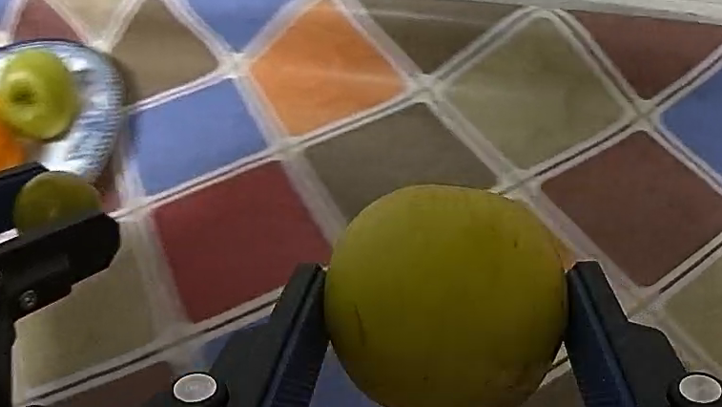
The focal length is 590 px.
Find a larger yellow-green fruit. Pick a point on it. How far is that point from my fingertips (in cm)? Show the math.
Where the fingertips would meet: pixel (451, 278), depth ≈ 12.9 cm
Larger yellow-green fruit: pixel (445, 285), depth ≈ 9.8 cm
Ahead = object depth - fingertip depth = 9.8 - 12.9 = -3.1 cm
Right of the fingertips ≈ -0.1 cm
Down from the fingertips ≈ -0.8 cm
Distance = sqrt(ahead^2 + right^2 + down^2) = sqrt((-3.1)^2 + (-0.1)^2 + (-0.8)^2) = 3.2 cm
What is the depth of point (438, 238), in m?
0.10
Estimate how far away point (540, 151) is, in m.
0.27
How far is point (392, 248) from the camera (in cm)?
10.3
